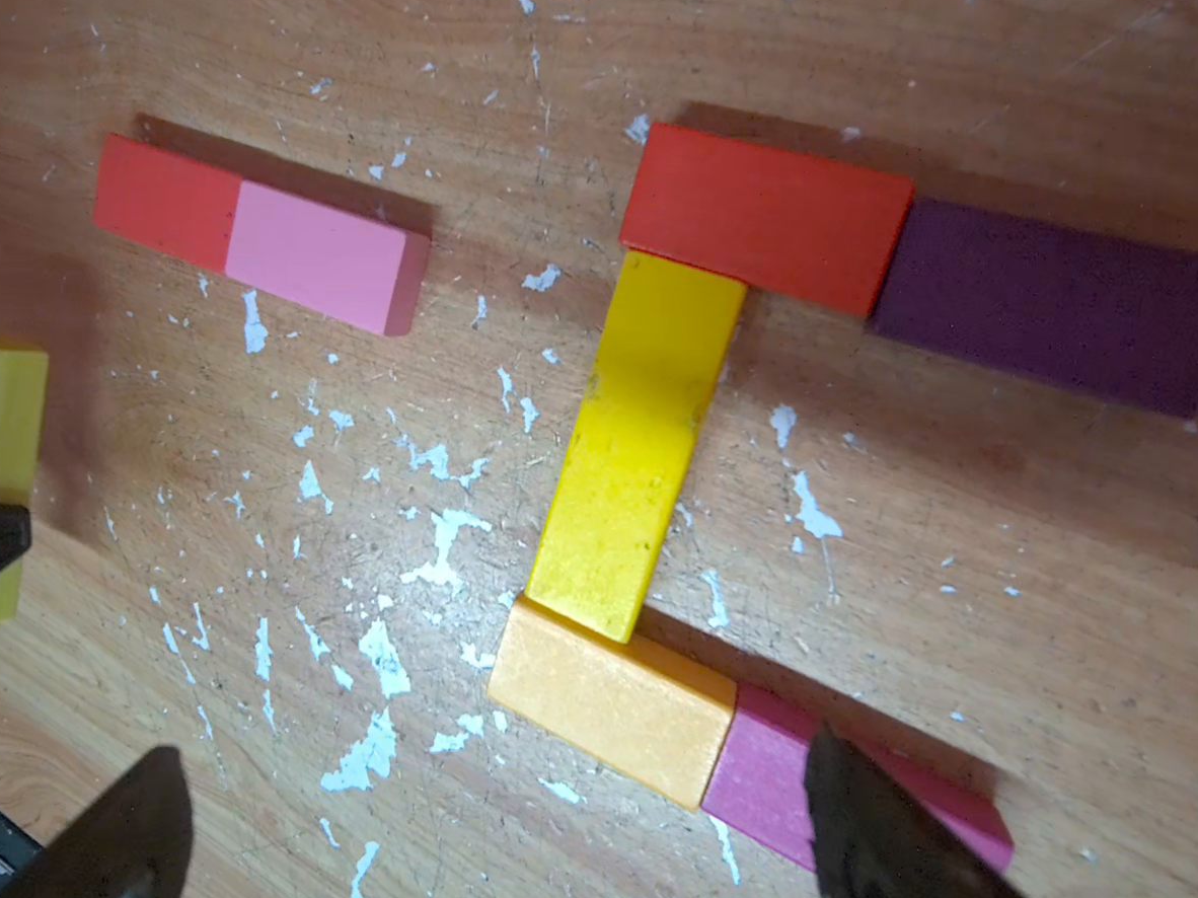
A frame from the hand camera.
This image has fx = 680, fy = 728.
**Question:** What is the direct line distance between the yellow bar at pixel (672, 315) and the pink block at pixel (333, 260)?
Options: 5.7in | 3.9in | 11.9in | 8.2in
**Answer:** 3.9in

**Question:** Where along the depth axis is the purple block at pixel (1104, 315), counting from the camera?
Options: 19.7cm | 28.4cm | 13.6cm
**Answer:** 13.6cm

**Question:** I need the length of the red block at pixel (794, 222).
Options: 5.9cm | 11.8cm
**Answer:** 5.9cm

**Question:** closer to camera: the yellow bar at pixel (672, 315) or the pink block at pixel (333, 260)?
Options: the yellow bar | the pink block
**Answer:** the yellow bar

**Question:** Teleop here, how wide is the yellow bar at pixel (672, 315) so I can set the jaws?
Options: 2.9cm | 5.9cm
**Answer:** 2.9cm

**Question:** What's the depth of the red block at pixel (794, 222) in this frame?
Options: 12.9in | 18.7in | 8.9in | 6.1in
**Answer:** 6.1in

